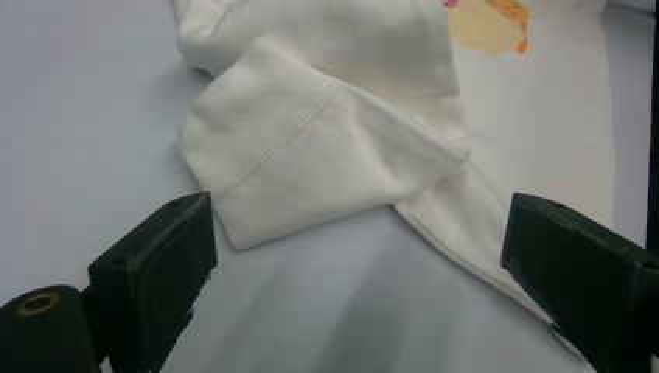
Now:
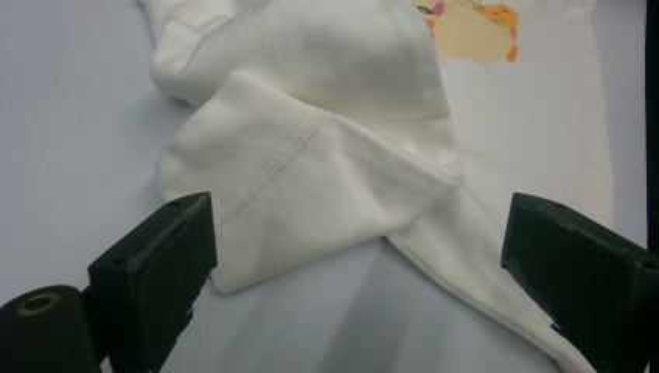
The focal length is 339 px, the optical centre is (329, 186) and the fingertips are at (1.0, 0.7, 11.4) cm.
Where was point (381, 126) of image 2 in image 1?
[394, 99]
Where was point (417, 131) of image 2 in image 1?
[427, 106]
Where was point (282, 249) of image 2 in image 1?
[295, 208]
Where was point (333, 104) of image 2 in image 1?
[349, 76]
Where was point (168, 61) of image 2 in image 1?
[194, 30]
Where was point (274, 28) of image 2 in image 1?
[296, 1]
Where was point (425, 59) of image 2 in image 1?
[438, 34]
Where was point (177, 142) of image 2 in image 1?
[201, 103]
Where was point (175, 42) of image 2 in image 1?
[201, 13]
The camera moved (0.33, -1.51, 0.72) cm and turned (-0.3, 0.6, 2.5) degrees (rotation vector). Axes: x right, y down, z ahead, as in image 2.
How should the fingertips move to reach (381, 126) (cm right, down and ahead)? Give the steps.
In image 1: (394, 99)
Lens distortion: small
Corrected for the turn = (394, 99) rotated by (0.3, -0.6, -2.5) degrees = (387, 95)
Parallax in y = 95 - 126 = -31 px
Pixels from centre = 95 - 186 = -91 px
Depth = (focal length * move down - pixels from centre * move ahead) / parallax = (339 * (-1.51) - (-91) * 0.72) / (-31) = (-511.89 - (-65.52)) / (-31) = -446.37 / (-31) = 14.4 cm
Right of the camera = (x - centre x) * depth / focal length = (381 - 329) * 14.4 / 339 = 2.2 cm
Down from the camera = (y - centre y) * depth / focal length = (126 - 186) * 14.4 / 339 = -2.5 cm
From the fingertips = (right, down, depth) - fingertips = (2.2, -2.5, 14.4) - (1.0, 0.7, 11.4) = (1.2, -3.2, 3.0) cm
Between the fingers? no
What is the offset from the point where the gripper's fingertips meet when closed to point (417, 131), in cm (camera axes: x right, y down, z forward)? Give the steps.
In image 1: (427, 106)
Lens distortion: small
Corrected for the turn = (427, 106) rotated by (0.3, -0.6, -2.5) degrees = (420, 100)
Parallax in y = 100 - 131 = -31 px
Pixels from centre = 100 - 186 = -86 px
Depth = (focal length * move down - pixels from centre * move ahead) / parallax = (339 * (-1.51) - (-86) * 0.72) / (-31) = (-511.89 - (-61.92)) / (-31) = -449.97 / (-31) = 14.5 cm
Right of the camera = (x - centre x) * depth / focal length = (417 - 329) * 14.5 / 339 = 3.8 cm
Down from the camera = (y - centre y) * depth / focal length = (131 - 186) * 14.5 / 339 = -2.4 cm
From the fingertips = (right, down, depth) - fingertips = (3.8, -2.4, 14.5) - (1.0, 0.7, 11.4) = (2.8, -3.1, 3.1) cm
Between the fingers? no
